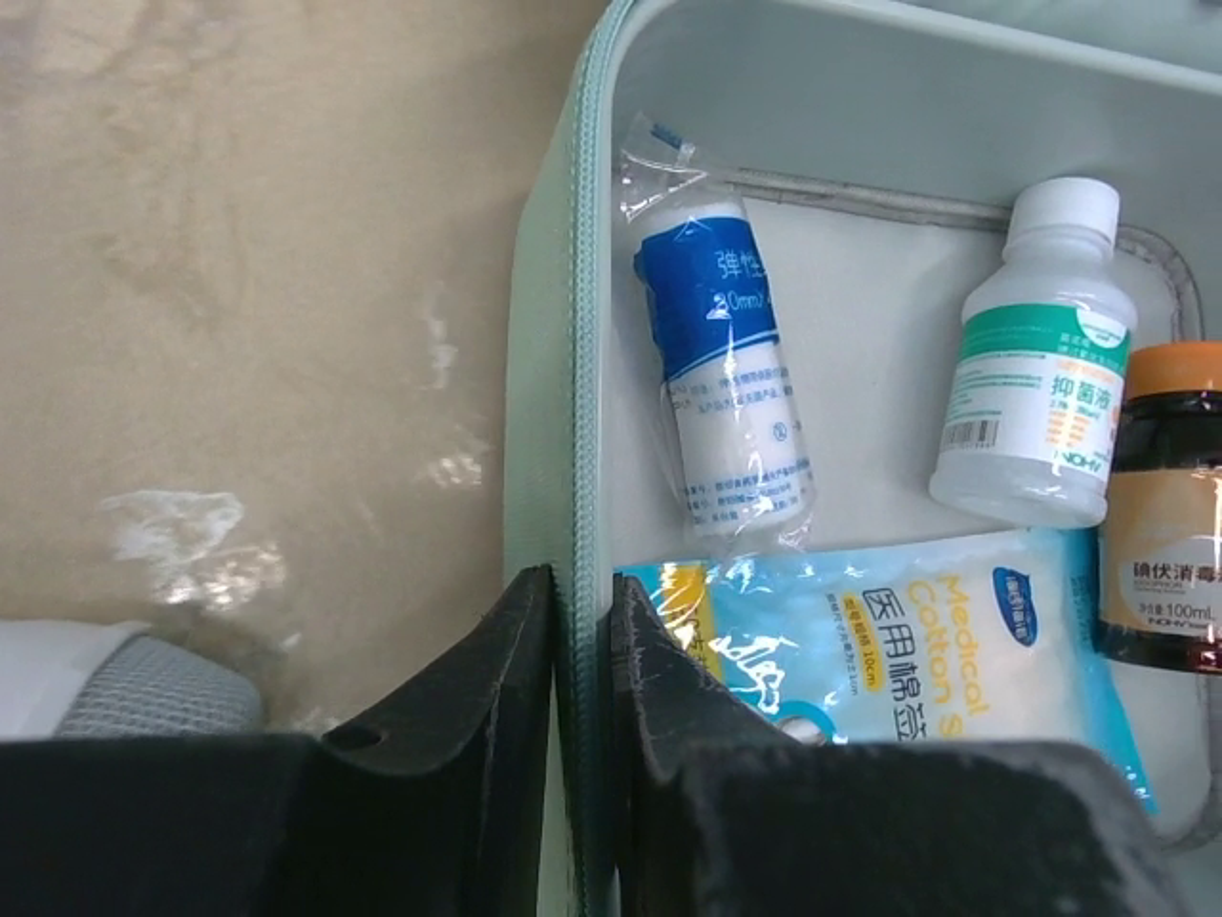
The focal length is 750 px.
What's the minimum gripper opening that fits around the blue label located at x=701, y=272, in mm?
31 mm.
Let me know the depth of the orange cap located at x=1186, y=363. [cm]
22.6 cm.
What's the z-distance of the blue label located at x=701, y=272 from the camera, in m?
0.185 m.
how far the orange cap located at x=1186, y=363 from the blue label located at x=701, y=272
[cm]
15.9 cm.
